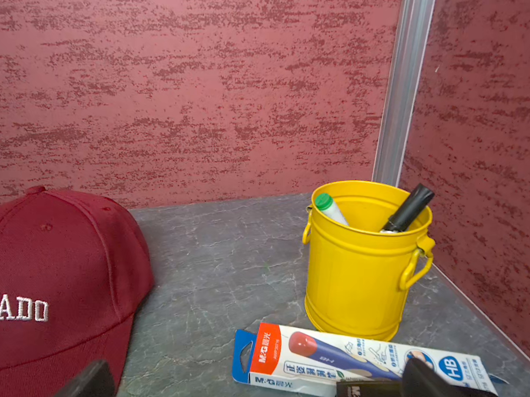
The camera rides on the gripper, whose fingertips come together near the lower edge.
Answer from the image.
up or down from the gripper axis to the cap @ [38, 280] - Down.
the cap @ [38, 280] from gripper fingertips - 8.4 in.
